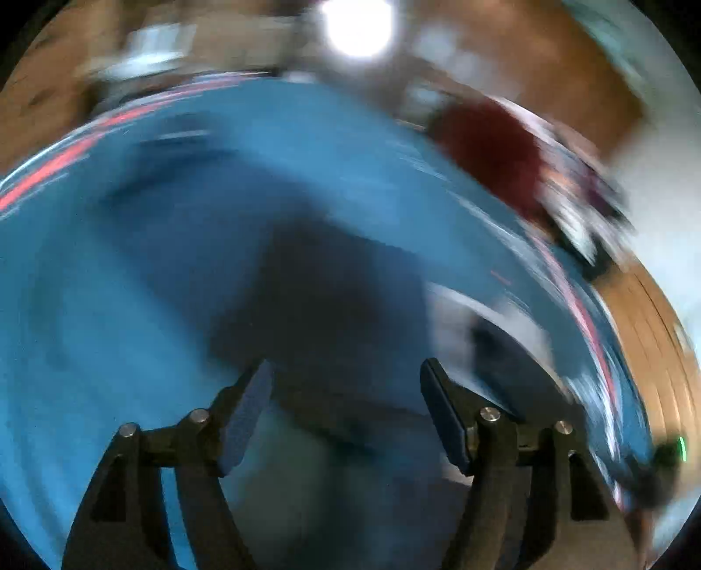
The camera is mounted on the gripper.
**Question:** how far away is the spot at pixel (323, 486) from the camera in this shot
**Answer:** around 130 millimetres

**Question:** how far away is the spot at pixel (467, 269) from the camera in this shot
**Answer:** around 372 millimetres

**Question:** how far away is the spot at pixel (298, 279) from the camera in this shot
**Answer:** around 196 millimetres

**Question:** how far away is the spot at pixel (457, 208) from the camera in this shot
**Answer:** around 505 millimetres

**Question:** how far away is the spot at pixel (414, 68) from the camera in this shot
**Answer:** around 1303 millimetres

**Question:** how far away is the spot at pixel (341, 404) from the camera in this shot
**Answer:** around 165 millimetres

**Question:** Tell me how far it is between the spot at pixel (323, 486) and the spot at pixel (457, 208).
**Answer:** around 528 millimetres

**Question:** What is the distance between the camera and the spot at pixel (486, 89)?
**Answer:** around 1285 millimetres

